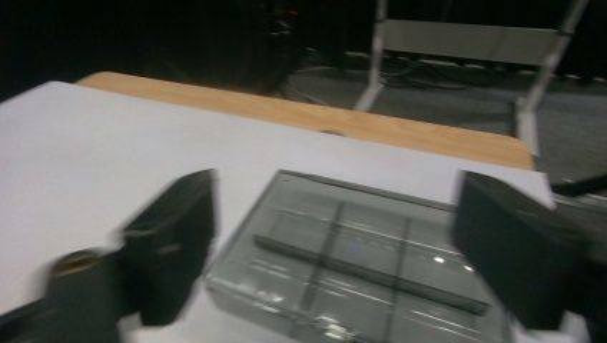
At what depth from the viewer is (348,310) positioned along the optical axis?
0.234 metres

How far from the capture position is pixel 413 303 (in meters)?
0.235

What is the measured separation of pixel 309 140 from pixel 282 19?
1.760 m

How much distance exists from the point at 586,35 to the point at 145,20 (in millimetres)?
2251

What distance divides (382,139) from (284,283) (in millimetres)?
256

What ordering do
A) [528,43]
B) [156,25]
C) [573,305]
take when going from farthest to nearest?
[156,25] > [528,43] > [573,305]

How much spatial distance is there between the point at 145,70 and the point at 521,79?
6.949ft

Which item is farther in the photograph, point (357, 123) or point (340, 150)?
point (357, 123)

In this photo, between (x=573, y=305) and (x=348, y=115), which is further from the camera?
(x=348, y=115)

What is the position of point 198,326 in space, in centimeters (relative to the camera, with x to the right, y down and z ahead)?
(-7.8, 11.6, 23.1)

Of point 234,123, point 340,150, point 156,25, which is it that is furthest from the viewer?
point 156,25

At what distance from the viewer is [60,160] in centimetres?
39.4

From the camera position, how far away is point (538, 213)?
0.070m

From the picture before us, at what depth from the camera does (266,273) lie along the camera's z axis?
0.856ft

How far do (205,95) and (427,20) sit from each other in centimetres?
150.5

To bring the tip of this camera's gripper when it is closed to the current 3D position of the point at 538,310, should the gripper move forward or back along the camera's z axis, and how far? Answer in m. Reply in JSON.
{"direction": "back", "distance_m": 0.047}

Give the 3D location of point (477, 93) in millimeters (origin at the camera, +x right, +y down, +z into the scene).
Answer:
(969, -433, 1718)

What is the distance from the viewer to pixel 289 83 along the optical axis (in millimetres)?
1934

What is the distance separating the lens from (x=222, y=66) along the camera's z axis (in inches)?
66.33

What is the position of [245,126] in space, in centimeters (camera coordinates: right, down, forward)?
(-8.0, -6.3, 43.5)

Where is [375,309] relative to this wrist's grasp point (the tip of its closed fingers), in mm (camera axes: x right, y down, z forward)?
(46, 98, 121)

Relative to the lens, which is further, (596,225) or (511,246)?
(596,225)

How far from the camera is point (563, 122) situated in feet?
4.925

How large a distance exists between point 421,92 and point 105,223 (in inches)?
69.79

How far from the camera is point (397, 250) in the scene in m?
0.269

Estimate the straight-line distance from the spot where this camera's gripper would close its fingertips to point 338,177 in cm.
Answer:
23.5

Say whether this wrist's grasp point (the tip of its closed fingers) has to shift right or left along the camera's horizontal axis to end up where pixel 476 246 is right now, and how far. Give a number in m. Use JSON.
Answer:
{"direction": "right", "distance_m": 0.038}
